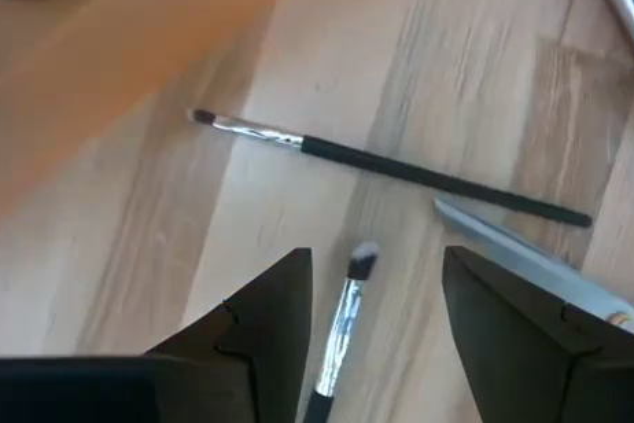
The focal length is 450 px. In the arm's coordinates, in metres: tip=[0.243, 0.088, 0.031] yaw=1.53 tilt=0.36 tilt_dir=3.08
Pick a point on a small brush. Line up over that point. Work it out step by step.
Small brush: at (341, 331)
Spot straight below the gripper: (373, 248)
Error right in the image: about -0.012 m
Error up in the image: about -0.029 m
Image right, in the arm's axes = (cos(yaw), sin(yaw)) = (cos(1.53), sin(1.53)) = (0.041, 0.999)
Image up, in the arm's axes = (-sin(yaw), cos(yaw)) = (-0.999, 0.041)
Move = error right * image right + error up * image up = -0.012 * (0.041, 0.999) + (-0.029) * (-0.999, 0.041) = (0.028, -0.013) m
Goal = tip + move = (0.243, 0.088) + (0.028, -0.013) = (0.271, 0.075) m
Distance to move = sqrt(0.028^2 + (-0.013)^2) = 0.031 m
Lined up before the move (within 0.02 m)? 0.031 >= 0.02, so no
